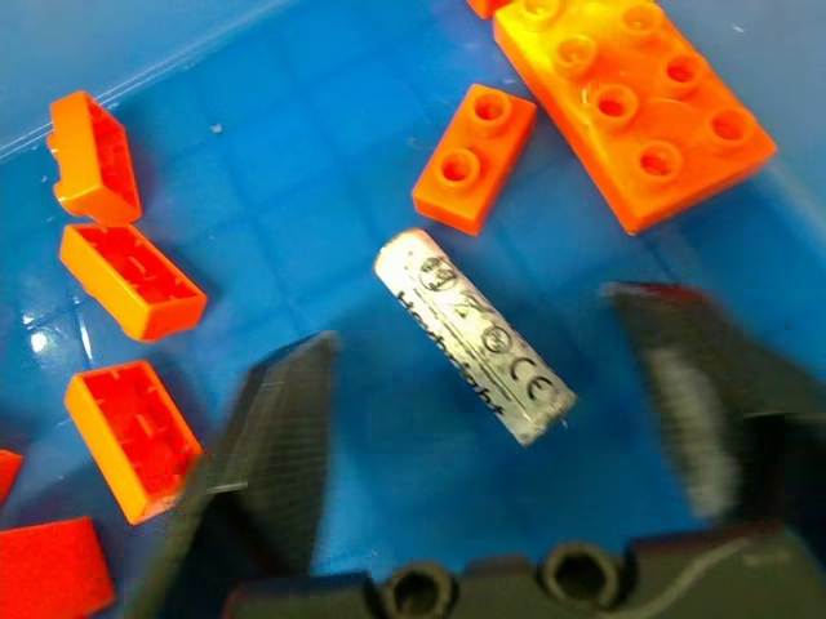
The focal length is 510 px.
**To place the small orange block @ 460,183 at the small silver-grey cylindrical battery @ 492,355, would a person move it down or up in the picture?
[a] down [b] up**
[a] down

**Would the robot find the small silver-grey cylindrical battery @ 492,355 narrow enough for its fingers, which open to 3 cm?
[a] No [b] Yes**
[b] Yes

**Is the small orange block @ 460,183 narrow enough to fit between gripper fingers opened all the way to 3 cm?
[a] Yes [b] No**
[a] Yes

